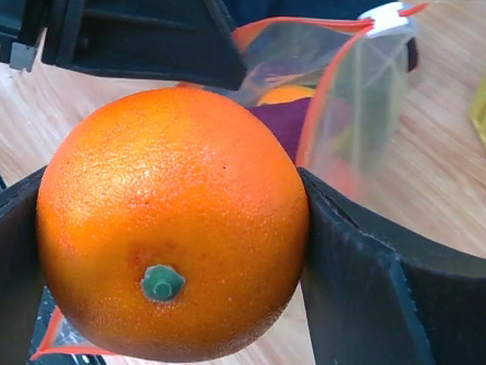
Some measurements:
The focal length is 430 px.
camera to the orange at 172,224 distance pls around 0.098 m
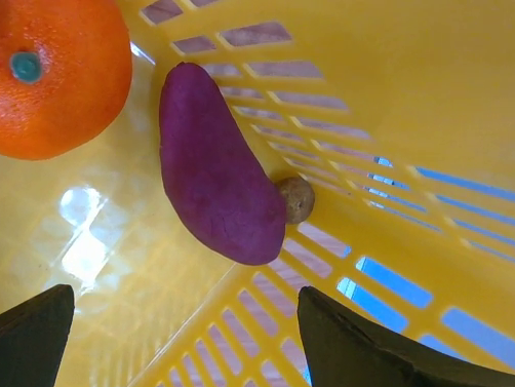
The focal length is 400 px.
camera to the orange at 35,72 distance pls around 0.131 m
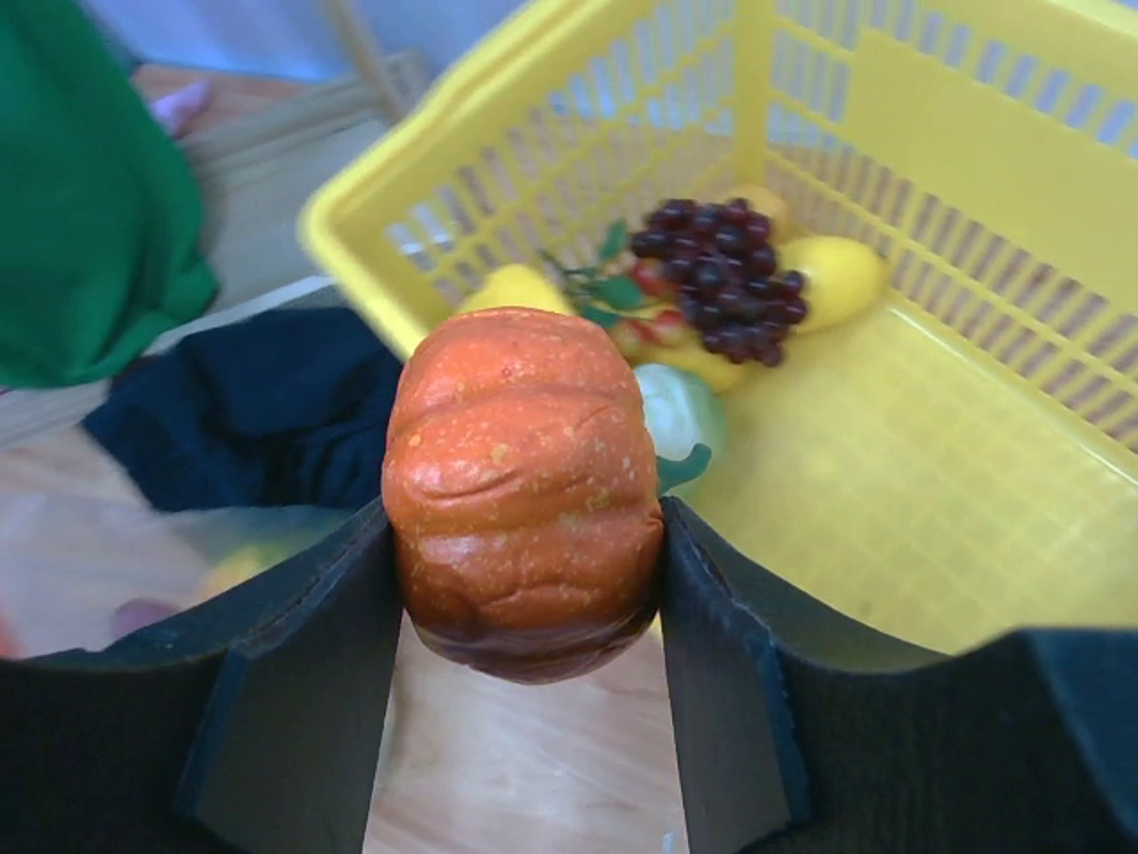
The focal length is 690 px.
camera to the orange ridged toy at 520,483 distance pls around 0.111 m
